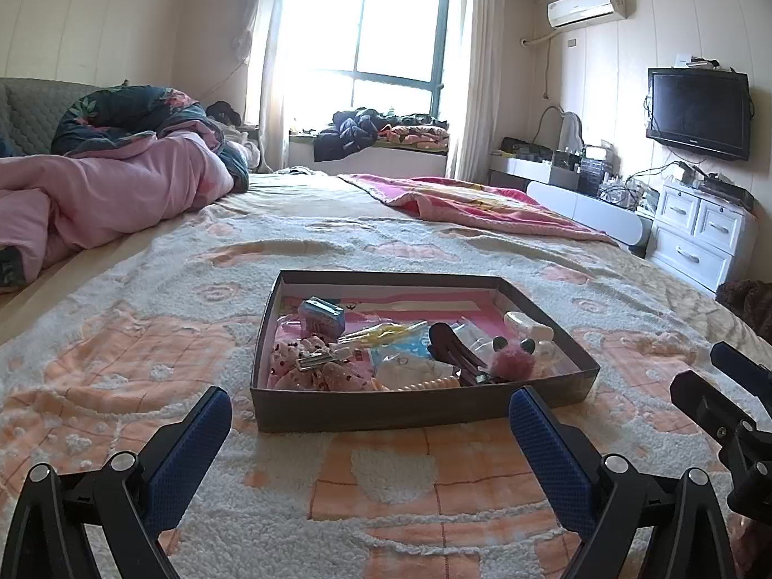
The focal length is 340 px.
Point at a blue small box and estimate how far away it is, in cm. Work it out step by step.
Pixel: (320, 316)
Edge pixels: (298, 312), (345, 326)
Size in the image = √((345 − 298)² + (326 − 312)²) = 49 px
True size ≈ 5.2 cm
Distance = focal length × true size ÷ size in the image = 340 × 5.2 ÷ 49 = 36.1 cm
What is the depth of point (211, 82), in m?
2.23
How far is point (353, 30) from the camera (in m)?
2.69
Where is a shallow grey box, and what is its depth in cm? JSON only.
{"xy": [414, 414], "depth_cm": 23.6}
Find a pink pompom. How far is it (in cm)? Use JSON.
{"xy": [511, 364], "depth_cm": 25.5}
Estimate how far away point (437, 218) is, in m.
0.86
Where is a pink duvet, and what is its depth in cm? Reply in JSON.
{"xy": [90, 199], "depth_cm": 49.7}
